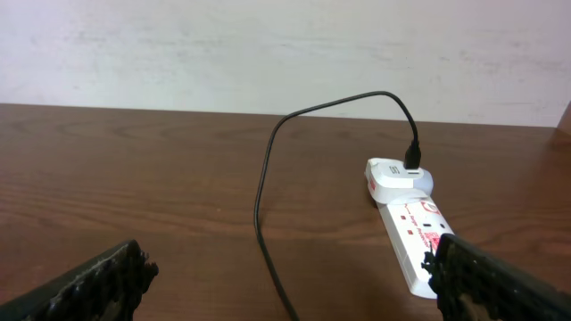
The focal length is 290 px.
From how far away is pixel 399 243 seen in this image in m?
0.30

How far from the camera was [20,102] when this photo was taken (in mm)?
627

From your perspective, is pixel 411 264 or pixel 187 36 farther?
pixel 187 36

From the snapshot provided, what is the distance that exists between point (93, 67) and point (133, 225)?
42.0 cm

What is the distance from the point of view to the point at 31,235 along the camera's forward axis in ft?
1.05

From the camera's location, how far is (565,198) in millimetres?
399

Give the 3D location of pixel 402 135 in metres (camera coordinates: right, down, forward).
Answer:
(0.226, -0.045, 0.544)

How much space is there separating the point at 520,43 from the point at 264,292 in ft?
2.11

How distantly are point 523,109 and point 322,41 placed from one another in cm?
45.5

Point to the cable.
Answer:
(257, 205)

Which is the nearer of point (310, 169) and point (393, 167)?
point (393, 167)

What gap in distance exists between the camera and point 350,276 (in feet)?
0.92

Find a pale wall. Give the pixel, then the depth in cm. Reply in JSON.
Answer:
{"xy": [267, 45], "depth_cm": 55.4}

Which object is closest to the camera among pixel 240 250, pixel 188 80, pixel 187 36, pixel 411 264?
pixel 411 264

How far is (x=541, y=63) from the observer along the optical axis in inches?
22.06

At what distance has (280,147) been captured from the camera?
1.631 feet

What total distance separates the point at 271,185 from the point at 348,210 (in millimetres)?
111

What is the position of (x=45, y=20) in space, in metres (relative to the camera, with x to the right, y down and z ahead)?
(-0.449, -0.261, 0.541)

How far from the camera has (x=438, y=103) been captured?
0.61m
